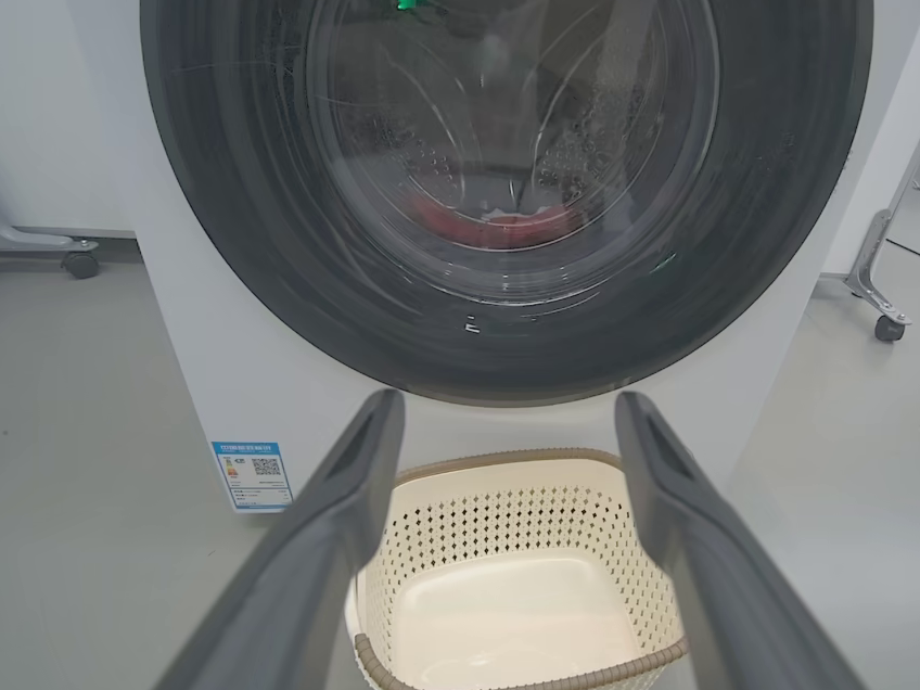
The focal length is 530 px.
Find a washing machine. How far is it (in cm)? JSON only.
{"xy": [477, 148], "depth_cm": 44.3}
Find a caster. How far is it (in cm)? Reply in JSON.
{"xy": [887, 330], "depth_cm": 110.4}
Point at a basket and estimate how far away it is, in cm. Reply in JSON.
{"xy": [511, 609], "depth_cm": 55.4}
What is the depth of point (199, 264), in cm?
41.3
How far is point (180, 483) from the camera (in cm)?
65.0
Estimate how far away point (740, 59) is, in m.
0.36
